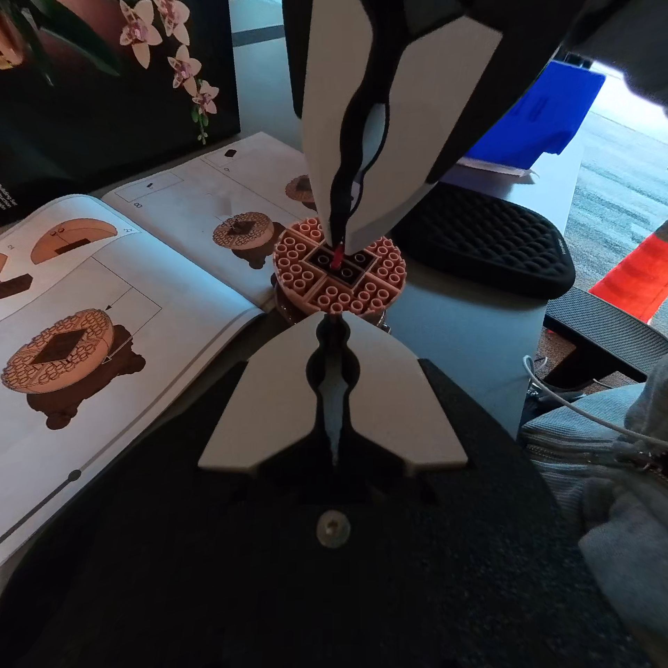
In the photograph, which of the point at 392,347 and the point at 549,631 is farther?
the point at 392,347

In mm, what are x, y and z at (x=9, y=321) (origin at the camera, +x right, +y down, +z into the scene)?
(-193, -8, 167)

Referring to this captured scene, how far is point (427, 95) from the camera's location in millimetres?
91

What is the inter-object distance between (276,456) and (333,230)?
0.11 metres

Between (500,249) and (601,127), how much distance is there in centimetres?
397.0

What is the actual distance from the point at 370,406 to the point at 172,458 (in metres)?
0.05

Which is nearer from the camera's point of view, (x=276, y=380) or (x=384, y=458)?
(x=384, y=458)

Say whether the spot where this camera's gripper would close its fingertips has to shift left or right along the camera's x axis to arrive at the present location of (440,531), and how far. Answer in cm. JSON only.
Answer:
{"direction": "right", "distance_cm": 1.9}

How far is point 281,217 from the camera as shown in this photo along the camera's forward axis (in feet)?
0.85

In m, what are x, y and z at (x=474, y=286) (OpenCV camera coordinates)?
(0.128, -0.044, 0.257)

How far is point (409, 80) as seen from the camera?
92 mm

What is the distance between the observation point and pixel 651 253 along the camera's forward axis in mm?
894

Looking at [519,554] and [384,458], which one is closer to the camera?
[519,554]

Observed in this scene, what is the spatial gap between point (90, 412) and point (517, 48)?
0.23 m

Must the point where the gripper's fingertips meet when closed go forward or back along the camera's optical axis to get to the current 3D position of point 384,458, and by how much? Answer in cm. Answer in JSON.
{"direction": "back", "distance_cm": 7.8}

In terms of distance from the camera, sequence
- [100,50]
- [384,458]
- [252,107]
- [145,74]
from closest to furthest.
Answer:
[384,458], [100,50], [145,74], [252,107]

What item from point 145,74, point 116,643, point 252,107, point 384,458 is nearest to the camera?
point 116,643

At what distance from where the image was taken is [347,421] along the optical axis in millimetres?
75

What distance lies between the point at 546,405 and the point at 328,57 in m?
0.30

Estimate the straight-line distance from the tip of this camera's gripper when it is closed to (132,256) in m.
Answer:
0.16

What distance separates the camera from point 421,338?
216 millimetres

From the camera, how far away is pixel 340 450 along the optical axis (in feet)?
0.53

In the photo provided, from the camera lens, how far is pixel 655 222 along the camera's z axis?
1.90 m

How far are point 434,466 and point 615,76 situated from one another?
5.21 meters

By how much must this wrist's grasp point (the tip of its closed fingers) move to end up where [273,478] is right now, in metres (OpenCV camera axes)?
(-0.014, 0.043, -0.078)

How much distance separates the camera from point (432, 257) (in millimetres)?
254

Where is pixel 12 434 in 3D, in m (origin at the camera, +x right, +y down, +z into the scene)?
(-0.160, 0.050, 0.139)
